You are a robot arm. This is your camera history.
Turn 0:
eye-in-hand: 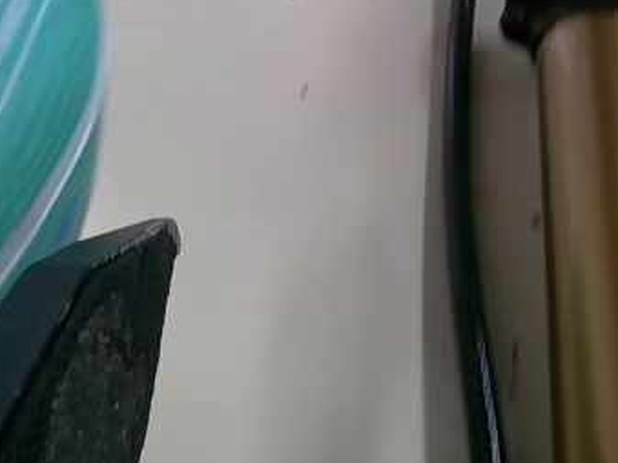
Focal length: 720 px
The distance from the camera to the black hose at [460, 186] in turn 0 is 7.0in.
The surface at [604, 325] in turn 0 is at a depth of 5.5in.
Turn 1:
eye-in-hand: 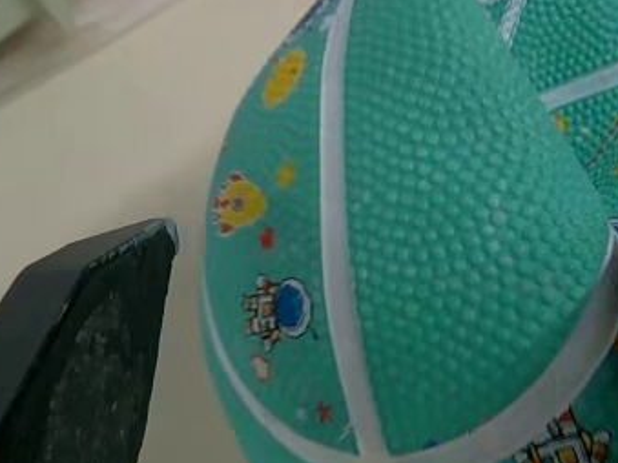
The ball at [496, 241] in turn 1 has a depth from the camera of 3.4in.
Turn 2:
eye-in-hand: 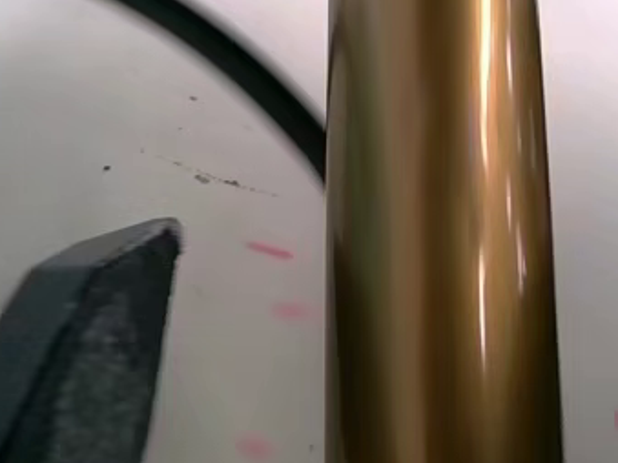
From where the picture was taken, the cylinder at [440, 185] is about 3.2in away.
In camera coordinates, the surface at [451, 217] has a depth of 3.1in.
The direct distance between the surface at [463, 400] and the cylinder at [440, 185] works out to 0.9in.
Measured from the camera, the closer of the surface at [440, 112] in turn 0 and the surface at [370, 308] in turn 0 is the surface at [370, 308] in turn 0.
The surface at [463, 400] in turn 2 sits 3.0in from the camera.
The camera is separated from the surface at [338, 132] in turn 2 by 3.6in.
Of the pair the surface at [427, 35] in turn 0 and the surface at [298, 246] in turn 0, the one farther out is the surface at [427, 35] in turn 0.
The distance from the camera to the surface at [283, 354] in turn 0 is 6.4in.
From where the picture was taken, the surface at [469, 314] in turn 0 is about 6.3in away.
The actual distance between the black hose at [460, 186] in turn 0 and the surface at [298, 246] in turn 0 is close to 1.7in.
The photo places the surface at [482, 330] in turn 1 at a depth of 3.5in.
